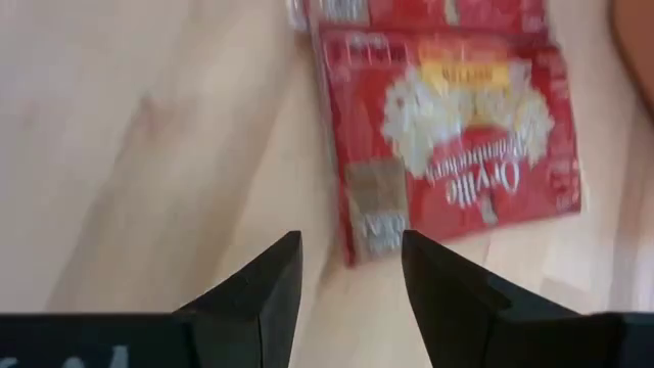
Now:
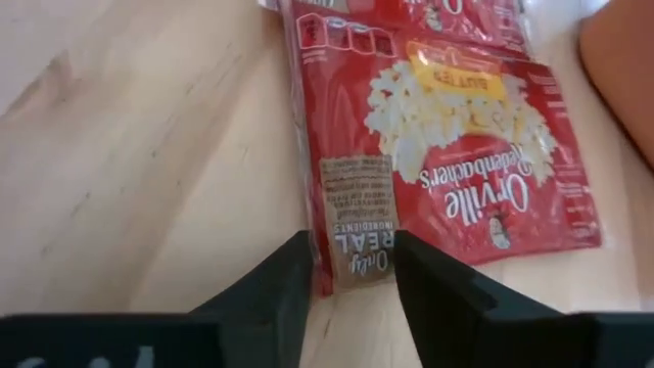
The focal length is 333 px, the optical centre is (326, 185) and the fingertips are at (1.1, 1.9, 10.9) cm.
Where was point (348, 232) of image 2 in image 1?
[367, 221]
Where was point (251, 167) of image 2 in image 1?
[293, 167]
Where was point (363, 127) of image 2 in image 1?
[378, 134]
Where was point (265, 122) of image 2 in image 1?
[300, 127]
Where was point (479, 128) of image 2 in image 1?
[481, 119]
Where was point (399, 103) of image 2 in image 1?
[410, 107]
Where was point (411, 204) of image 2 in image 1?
[418, 195]
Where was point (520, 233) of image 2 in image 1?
[508, 209]
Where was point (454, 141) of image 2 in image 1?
[457, 135]
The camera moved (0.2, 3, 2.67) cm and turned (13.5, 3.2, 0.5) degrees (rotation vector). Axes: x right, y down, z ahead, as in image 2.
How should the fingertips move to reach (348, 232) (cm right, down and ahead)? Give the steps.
In image 1: (367, 221)
Lens distortion: small
Corrected for the turn = (367, 221) rotated by (-13.5, -3.2, -0.5) degrees = (351, 303)
Shift in y = 303 - 232 = 71 px
Pixels from centre = 303 - 185 = 118 px
Depth = (focal length * move down - pixels from centre * move ahead) / shift = (333 * 3 - 118 * 2.67) / 71 = (999 - 315.06) / 71 = 683.94 / 71 = 9.6 cm
Right of the camera = (x - centre x) * depth / focal length = (348 - 326) * 9.6 / 333 = 0.6 cm
Down from the camera = (y - centre y) * depth / focal length = (232 - 185) * 9.6 / 333 = 1.4 cm
From the fingertips = (right, down, depth) - fingertips = (0.6, 1.4, 9.6) - (1.1, 1.9, 10.9) = (-0.5, -0.5, -1.3) cm
Between the fingers? yes
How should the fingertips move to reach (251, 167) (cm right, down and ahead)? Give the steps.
In image 1: (293, 167)
Lens distortion: small
Corrected for the turn = (293, 167) rotated by (-13.5, -3.2, -0.5) degrees = (274, 247)
Shift in y = 247 - 167 = 80 px
Pixels from centre = 247 - 185 = 62 px
Depth = (focal length * move down - pixels from centre * move ahead) / shift = (333 * 3 - 62 * 2.67) / 80 = (999 - 165.54) / 80 = 833.46 / 80 = 10.4 cm
Right of the camera = (x - centre x) * depth / focal length = (251 - 326) * 10.4 / 333 = -2.3 cm
Down from the camera = (y - centre y) * depth / focal length = (167 - 185) * 10.4 / 333 = -0.6 cm
From the fingertips = (right, down, depth) - fingertips = (-2.3, -0.6, 10.4) - (1.1, 1.9, 10.9) = (-3.4, -2.5, -0.5) cm
Between the fingers? no
